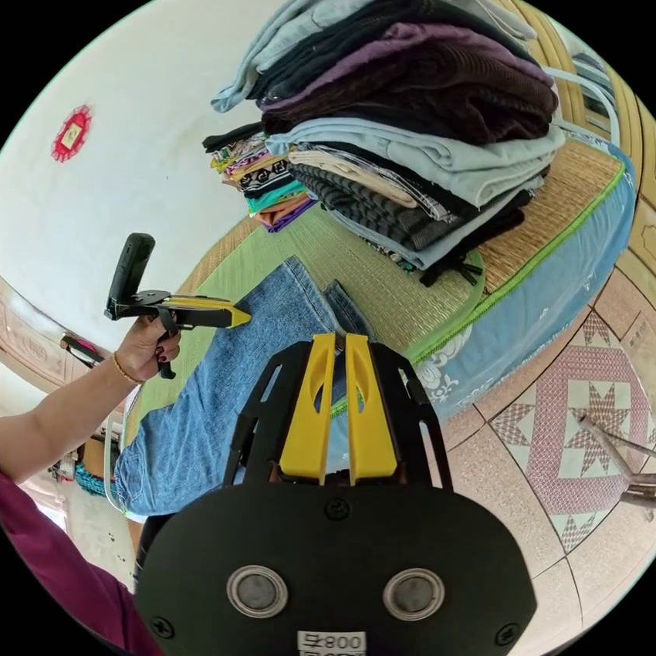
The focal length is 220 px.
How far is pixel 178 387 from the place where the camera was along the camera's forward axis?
1.804 ft

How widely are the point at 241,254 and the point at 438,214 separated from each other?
712 millimetres

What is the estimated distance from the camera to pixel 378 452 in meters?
0.06

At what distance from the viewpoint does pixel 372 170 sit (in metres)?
0.22

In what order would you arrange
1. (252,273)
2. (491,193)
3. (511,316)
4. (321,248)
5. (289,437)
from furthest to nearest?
(252,273) → (321,248) → (511,316) → (491,193) → (289,437)

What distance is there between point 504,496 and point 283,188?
3.858 feet

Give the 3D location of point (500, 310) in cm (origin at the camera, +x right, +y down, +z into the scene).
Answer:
(20.9, -2.4, 21.3)

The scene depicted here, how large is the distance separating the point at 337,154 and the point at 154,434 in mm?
849

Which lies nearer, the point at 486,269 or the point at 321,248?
the point at 486,269

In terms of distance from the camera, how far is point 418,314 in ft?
0.85

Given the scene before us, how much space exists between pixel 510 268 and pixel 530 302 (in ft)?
0.18

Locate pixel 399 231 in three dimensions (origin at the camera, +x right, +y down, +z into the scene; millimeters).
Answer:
(84, -116, 238)

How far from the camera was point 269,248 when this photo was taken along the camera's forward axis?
617 millimetres

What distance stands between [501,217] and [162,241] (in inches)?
49.70

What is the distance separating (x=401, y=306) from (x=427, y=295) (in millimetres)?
37

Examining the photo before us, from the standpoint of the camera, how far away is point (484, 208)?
0.656 feet

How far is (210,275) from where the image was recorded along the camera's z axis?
0.82 m

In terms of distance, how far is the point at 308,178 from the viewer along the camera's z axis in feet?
1.25

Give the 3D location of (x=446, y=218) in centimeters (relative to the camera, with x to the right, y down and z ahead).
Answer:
(12.0, -11.4, 18.8)

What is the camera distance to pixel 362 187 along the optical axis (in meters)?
0.25

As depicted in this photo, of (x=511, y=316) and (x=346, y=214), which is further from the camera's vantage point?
(x=346, y=214)

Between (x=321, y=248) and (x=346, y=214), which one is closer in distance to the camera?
(x=346, y=214)

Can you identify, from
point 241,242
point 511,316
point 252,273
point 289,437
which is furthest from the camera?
point 241,242
